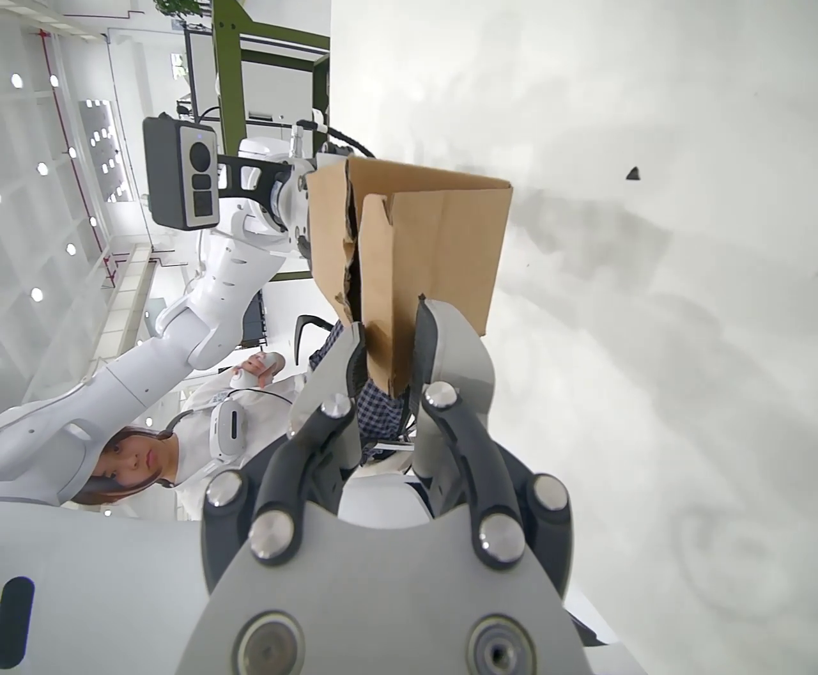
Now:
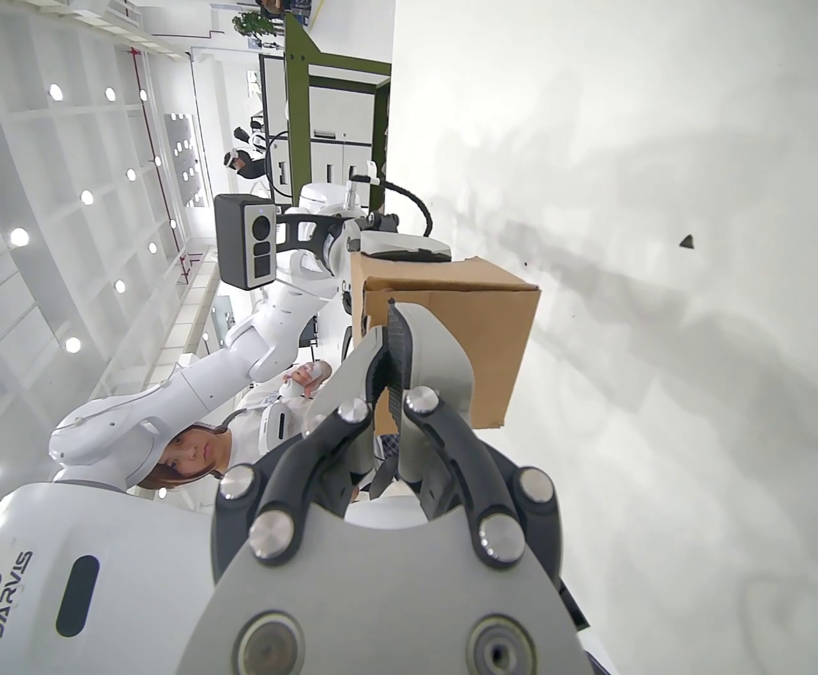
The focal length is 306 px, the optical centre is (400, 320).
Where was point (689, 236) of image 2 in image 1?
[634, 169]
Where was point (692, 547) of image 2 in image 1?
[658, 468]
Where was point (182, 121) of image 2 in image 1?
[99, 108]
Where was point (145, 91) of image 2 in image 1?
[56, 76]
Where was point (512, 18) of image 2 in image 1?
out of view
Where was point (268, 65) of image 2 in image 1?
[195, 41]
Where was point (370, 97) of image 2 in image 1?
[308, 75]
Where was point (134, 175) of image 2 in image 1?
[46, 169]
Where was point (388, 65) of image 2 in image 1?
[327, 38]
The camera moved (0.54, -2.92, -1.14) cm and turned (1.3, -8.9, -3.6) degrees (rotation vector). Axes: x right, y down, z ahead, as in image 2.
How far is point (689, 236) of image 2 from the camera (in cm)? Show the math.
Match in image 1: (634, 169)
Lens distortion: too large to triangulate
Depth by eye ≈ 15.4 cm
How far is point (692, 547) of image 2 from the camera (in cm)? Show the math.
Match in image 1: (658, 468)
Lens distortion: too large to triangulate
Depth by eye ≈ 16.1 cm
